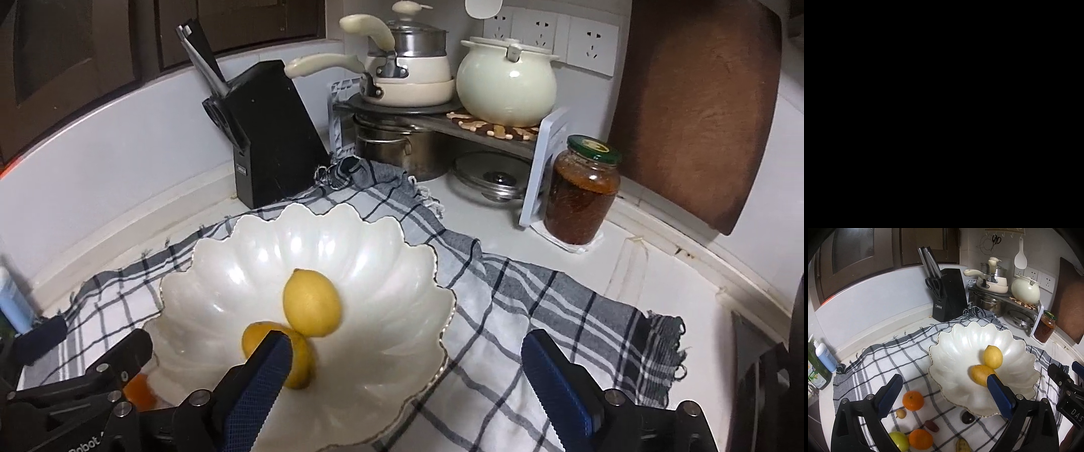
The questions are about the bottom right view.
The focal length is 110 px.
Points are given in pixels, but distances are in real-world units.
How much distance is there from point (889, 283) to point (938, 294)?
20.6cm

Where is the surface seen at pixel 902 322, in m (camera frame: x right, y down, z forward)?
(-0.188, -0.099, 0.435)

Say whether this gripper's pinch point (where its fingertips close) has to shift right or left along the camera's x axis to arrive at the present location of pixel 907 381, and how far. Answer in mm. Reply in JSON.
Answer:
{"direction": "left", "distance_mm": 99}

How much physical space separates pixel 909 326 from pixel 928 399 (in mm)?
334

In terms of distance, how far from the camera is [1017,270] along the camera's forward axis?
1.265ft

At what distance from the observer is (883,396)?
6.6 cm

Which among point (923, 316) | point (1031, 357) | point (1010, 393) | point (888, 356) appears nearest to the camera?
point (1010, 393)

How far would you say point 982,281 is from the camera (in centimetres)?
43.3

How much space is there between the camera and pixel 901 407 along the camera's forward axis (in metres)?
0.204

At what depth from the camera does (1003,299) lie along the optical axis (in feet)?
1.309

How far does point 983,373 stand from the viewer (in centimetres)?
22.4

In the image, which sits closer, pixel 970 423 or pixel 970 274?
pixel 970 423

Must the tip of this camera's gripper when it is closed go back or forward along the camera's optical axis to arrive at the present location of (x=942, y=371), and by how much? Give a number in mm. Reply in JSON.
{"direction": "forward", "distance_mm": 113}

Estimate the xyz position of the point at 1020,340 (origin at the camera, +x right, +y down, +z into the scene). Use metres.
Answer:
(0.237, -0.014, 0.271)

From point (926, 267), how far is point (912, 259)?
0.435 ft

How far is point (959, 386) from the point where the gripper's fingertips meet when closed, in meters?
0.130

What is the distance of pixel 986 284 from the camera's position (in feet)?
1.383

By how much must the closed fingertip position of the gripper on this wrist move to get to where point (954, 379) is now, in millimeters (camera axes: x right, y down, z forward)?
(23, 49, 120)

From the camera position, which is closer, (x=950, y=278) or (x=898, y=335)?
(x=950, y=278)

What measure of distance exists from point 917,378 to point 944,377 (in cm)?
7.9

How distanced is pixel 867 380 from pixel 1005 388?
34.6 centimetres

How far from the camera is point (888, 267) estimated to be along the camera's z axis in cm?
28.3

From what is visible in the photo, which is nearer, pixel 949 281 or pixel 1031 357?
pixel 1031 357

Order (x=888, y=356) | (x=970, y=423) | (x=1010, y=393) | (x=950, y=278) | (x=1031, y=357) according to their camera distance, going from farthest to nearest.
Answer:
(x=950, y=278) → (x=888, y=356) → (x=1031, y=357) → (x=970, y=423) → (x=1010, y=393)

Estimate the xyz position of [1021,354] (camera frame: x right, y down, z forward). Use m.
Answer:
(0.232, 0.027, 0.262)

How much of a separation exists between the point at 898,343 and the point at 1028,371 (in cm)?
43.2

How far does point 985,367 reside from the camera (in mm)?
237
